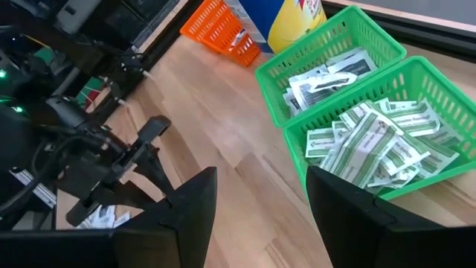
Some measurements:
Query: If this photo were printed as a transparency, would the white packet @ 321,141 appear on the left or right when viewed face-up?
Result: right
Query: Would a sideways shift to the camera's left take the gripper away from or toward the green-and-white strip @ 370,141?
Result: away from
